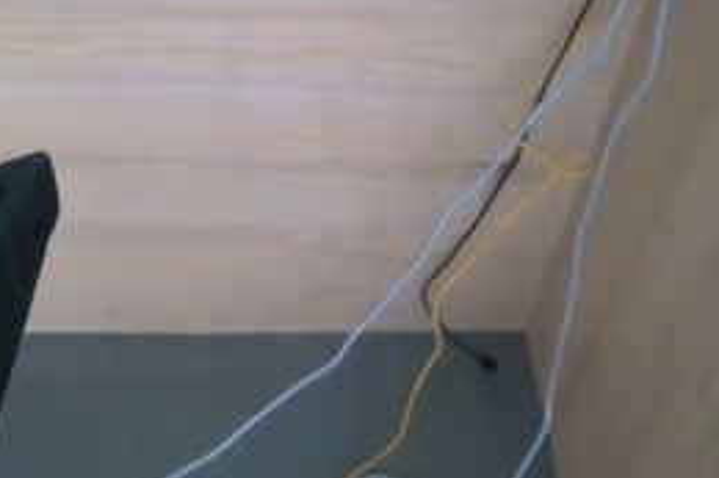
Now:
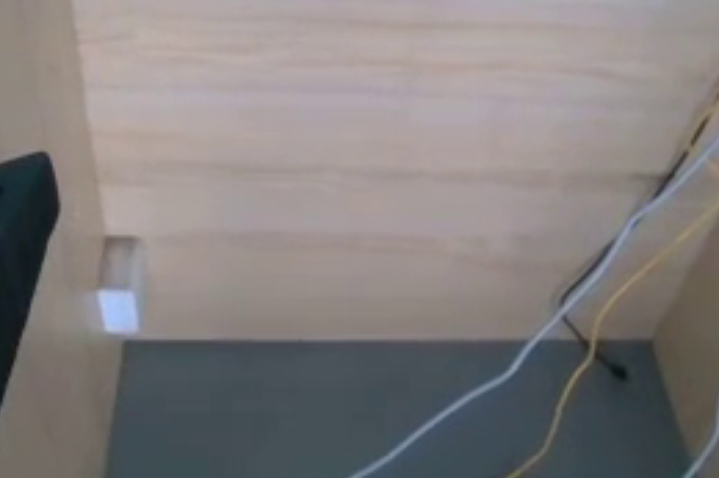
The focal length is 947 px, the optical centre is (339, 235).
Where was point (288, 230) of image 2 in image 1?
[137, 220]
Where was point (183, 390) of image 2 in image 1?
[45, 380]
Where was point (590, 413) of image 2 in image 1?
[454, 404]
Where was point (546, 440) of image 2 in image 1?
[405, 431]
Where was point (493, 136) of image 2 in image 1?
[326, 124]
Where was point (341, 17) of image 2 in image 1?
[150, 4]
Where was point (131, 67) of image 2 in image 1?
out of view
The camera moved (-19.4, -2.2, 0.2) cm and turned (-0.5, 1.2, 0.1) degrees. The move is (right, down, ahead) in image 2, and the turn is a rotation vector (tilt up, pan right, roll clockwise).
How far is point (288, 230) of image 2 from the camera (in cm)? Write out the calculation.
Match in image 1: (137, 220)
Lens distortion: small
Corrected for the turn = (137, 220) rotated by (0.5, -1.2, -0.1) degrees = (116, 212)
Parallax in x = 116 - 288 = -172 px
Pixels from centre = 116 - 339 = -223 px
Depth = (focal length * move right - pixels from centre * move ahead) / parallax = (947 * (-19.4) - (-223) * 0.2) / (-172) = (-18371.8 - (-44.6)) / (-172) = -18327.2 / (-172) = 106.6 cm
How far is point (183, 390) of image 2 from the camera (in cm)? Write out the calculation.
Match in image 1: (45, 380)
Lens distortion: small
Corrected for the turn = (45, 380) rotated by (0.5, -1.2, -0.1) degrees = (24, 373)
Parallax in x = 24 - 183 = -159 px
Pixels from centre = 24 - 339 = -315 px
Depth = (focal length * move right - pixels from centre * move ahead) / parallax = (947 * (-19.4) - (-315) * 0.2) / (-159) = (-18371.8 - (-63)) / (-159) = -18308.8 / (-159) = 115.1 cm
